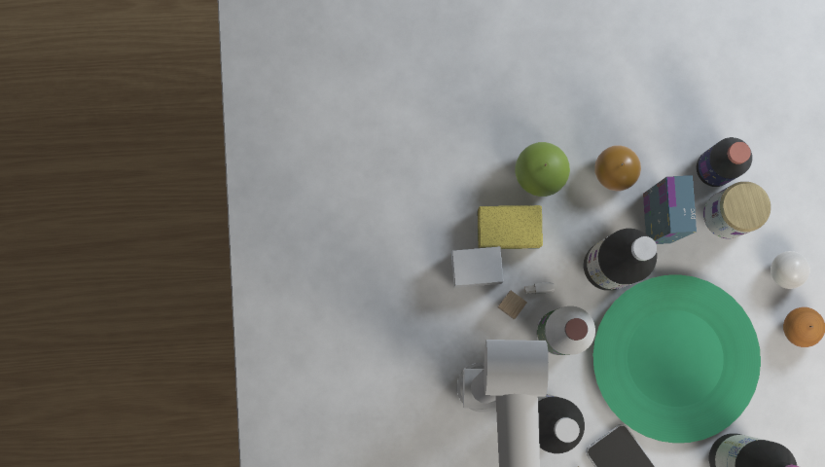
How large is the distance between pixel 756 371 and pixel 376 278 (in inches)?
23.15

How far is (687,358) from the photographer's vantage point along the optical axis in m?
1.862

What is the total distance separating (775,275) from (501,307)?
41.3cm

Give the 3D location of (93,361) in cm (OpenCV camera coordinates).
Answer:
(-69.2, 27.8, 267.6)

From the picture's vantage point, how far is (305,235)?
1.885 m

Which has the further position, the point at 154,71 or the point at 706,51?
the point at 154,71

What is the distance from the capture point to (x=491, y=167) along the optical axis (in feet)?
6.221

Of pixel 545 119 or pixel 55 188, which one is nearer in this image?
pixel 545 119

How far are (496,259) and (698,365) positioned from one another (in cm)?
34.7

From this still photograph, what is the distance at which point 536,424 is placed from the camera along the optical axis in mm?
1253

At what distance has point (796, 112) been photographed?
1.905 metres

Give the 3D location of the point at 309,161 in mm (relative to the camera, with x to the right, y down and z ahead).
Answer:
(-158, -112, 1897)

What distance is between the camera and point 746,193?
5.843 feet

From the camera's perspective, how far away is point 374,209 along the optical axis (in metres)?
1.889

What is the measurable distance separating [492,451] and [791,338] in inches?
18.73

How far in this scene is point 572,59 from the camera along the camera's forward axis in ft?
6.277
